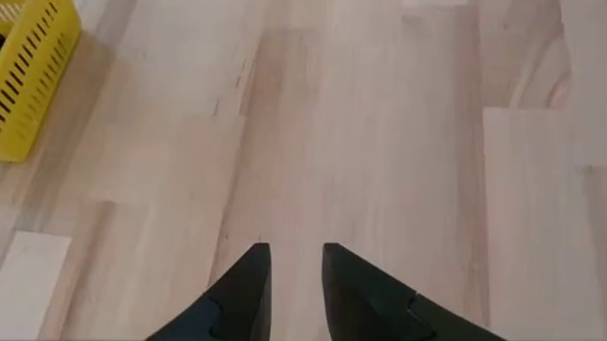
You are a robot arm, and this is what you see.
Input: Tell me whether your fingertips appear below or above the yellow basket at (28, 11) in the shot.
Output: below
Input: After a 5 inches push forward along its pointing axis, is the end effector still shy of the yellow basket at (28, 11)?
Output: yes
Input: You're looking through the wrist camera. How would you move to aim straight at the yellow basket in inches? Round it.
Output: left by 6 inches and up by 3 inches
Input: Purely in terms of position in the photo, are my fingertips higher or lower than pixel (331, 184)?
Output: lower
